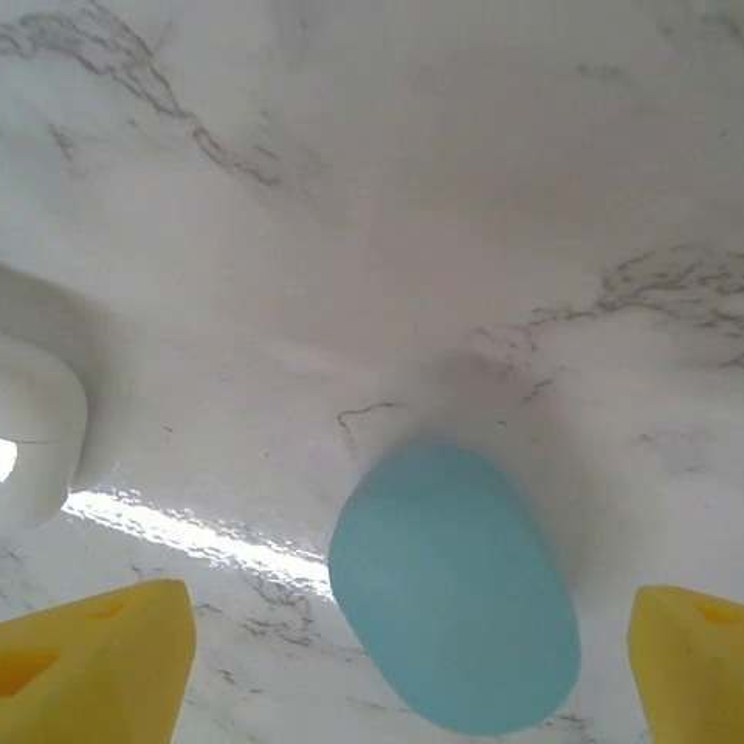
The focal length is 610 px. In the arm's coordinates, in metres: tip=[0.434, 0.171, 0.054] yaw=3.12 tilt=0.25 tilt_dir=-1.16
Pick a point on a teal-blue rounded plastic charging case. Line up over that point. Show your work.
Teal-blue rounded plastic charging case: pixel (447, 580)
Spot straight below the gripper: (421, 548)
Gap right in the picture ≈ 0.005 m
Gap up in the picture ≈ -0.006 m
Picture right, in the arm's axes = (cos(yaw), sin(yaw)) = (cos(3.12), sin(3.12)) = (-1.000, 0.022)
Picture up, in the arm's axes = (-sin(yaw), cos(yaw)) = (-0.022, -1.000)
Move = gap right · picture right + gap up · picture up = 0.005 · (-1.000, 0.022) + (-0.006) · (-0.022, -1.000) = (-0.005, 0.006) m
New position = tip + move = (0.434, 0.171) + (-0.005, 0.006) = (0.429, 0.177) m
Distance to move = √((-0.005)² + 0.006²) = 0.008 m
Already lined up (within 0.02 m)? 0.008 < 0.02, so yes
